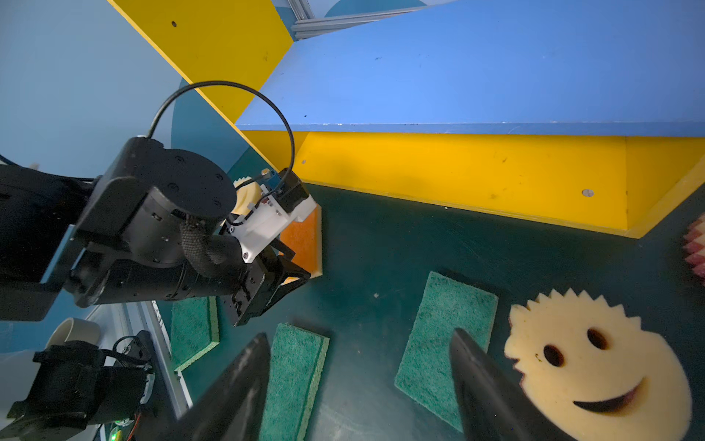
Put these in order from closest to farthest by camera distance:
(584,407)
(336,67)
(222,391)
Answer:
(222,391)
(584,407)
(336,67)

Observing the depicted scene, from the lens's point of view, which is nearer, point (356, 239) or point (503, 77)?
point (503, 77)

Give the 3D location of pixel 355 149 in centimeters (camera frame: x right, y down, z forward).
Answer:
(0.1, -8.8, 45.0)

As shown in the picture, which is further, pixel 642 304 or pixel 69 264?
pixel 642 304

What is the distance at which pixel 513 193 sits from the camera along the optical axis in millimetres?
299

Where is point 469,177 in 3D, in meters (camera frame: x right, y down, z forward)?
(0.153, -0.030, 0.332)

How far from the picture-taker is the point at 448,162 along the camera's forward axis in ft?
1.168

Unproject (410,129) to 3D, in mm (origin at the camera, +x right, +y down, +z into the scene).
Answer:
(54, -66, 244)

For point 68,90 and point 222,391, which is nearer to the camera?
point 222,391

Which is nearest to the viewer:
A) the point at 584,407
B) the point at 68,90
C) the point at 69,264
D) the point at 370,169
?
the point at 69,264

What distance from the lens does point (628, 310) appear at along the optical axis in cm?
22.0

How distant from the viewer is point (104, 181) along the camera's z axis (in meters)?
0.146

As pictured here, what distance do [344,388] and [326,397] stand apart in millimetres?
24

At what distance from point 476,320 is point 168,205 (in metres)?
0.271

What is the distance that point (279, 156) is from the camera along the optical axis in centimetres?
47.9

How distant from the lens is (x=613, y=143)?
279 mm

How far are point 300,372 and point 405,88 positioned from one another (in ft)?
1.056

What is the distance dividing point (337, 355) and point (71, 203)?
0.276m

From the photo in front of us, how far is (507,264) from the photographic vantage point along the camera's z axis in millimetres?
274

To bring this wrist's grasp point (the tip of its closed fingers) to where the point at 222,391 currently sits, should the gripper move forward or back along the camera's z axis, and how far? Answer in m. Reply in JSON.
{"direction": "back", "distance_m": 0.029}

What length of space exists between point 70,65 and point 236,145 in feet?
1.009

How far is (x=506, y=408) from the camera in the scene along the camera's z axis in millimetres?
61

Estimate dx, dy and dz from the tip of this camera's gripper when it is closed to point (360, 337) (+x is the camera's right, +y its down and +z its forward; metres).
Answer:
(0.008, 0.104, 0.203)

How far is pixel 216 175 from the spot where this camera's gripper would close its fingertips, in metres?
0.145

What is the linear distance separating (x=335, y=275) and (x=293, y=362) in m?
0.110

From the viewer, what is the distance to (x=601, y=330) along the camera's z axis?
19.4 cm

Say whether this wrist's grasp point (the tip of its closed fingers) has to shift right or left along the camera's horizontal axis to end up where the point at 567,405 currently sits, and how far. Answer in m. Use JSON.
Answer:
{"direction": "right", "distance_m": 0.157}
